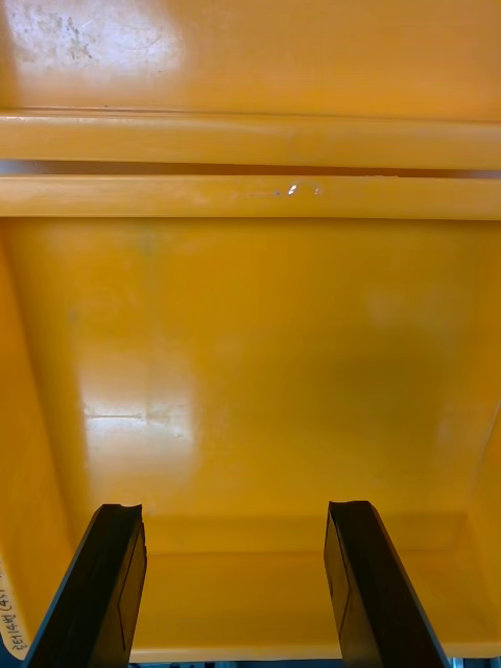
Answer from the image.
The camera sees pixel <241, 283> at a depth of 229 millimetres.
Measured from the camera, the bare yellow bin at pixel <251, 343> is 245 millimetres away.
The distance between the lens and pixel <472, 433> is 276 millimetres.
Judging by eye, pixel <197, 341> is 244 millimetres from the camera.
In this image, the depth of pixel <460, 313> is roughly 239 millimetres.
